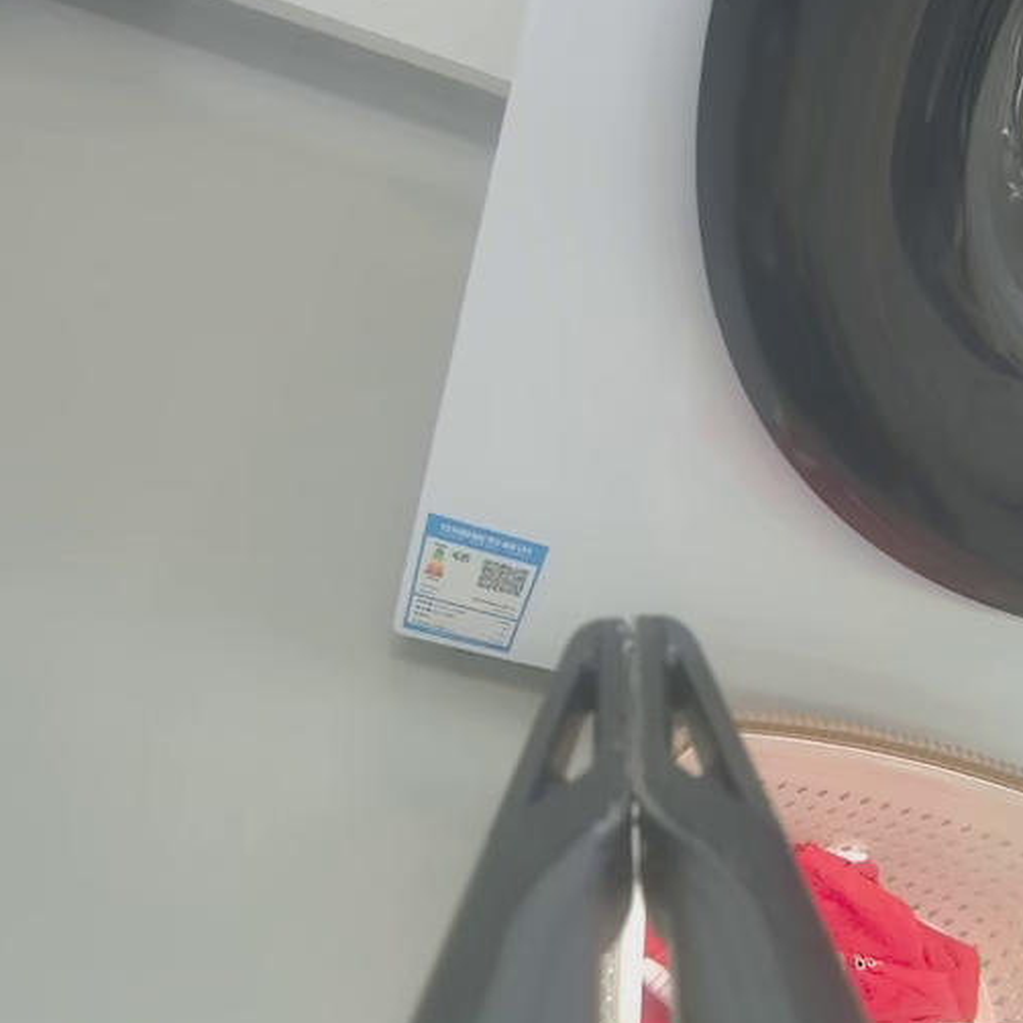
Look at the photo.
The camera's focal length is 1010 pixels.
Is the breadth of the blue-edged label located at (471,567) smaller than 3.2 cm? nope
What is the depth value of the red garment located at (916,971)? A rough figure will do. 54 cm
